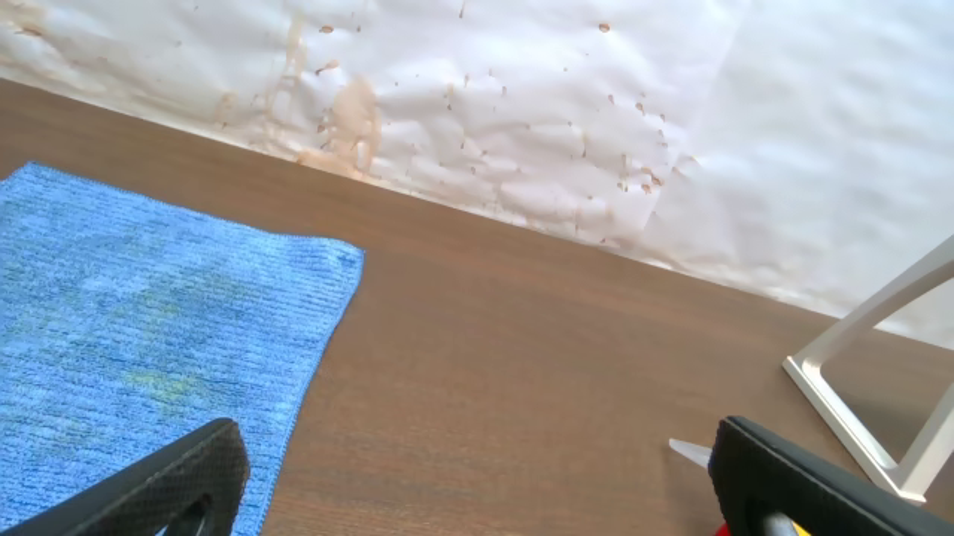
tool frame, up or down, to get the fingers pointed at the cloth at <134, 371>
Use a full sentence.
To aim directly at the cloth at <134, 371>, the end effector must shift, in its own frame, down.

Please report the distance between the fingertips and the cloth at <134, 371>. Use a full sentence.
The cloth at <134, 371> is located 0.270m from the end effector's fingertips.

